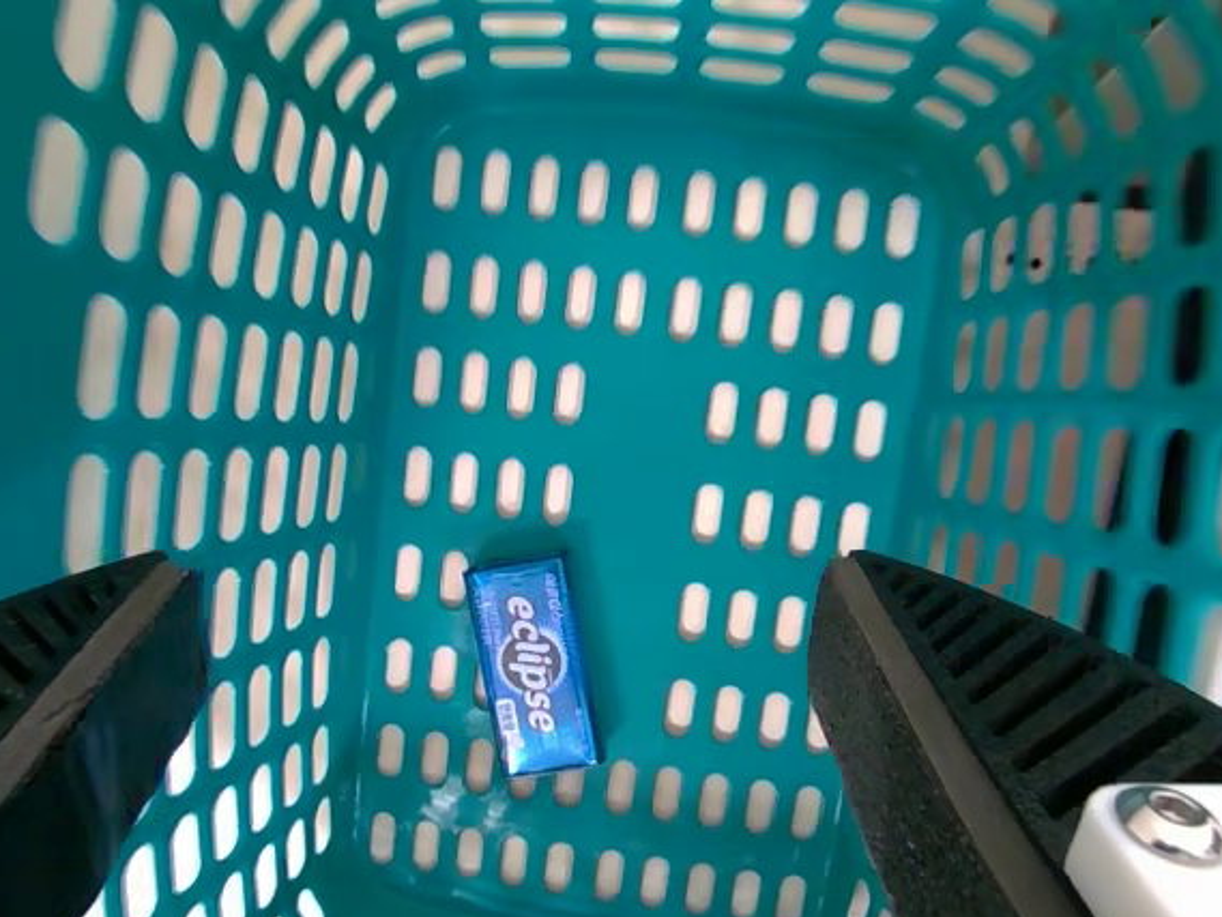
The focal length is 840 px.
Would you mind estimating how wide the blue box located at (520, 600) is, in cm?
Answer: 3.5 centimeters
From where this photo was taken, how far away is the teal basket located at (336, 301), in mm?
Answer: 266 millimeters
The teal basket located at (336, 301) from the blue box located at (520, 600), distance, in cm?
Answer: 11.8 centimeters
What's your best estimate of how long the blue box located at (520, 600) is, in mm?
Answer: 75 millimeters
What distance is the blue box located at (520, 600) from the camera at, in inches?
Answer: 11.7 inches
